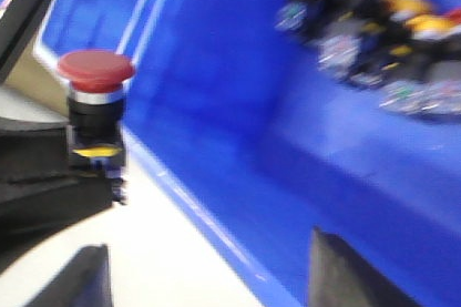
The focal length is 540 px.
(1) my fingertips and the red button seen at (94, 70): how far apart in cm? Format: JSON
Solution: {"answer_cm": 16.3}
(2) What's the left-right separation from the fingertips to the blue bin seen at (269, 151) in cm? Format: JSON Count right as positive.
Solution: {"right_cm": 6.7}
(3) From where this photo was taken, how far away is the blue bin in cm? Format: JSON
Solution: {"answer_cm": 55.4}
